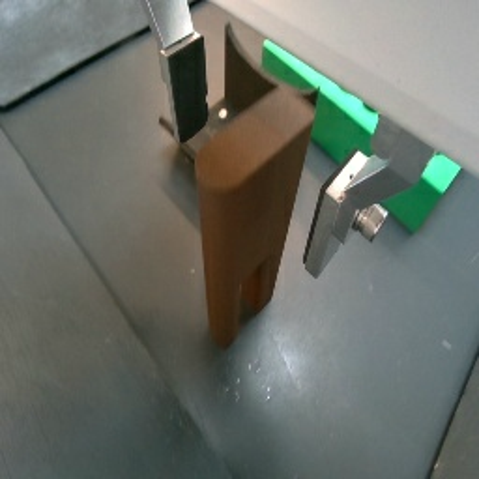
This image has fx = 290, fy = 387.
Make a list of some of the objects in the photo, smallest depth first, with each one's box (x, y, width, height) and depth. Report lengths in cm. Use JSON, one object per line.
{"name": "brown plastic block", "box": [196, 88, 116, 258], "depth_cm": 12.3}
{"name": "green plastic block", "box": [262, 39, 198, 193], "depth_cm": 30.5}
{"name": "brown curved part", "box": [225, 24, 91, 88], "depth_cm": 33.1}

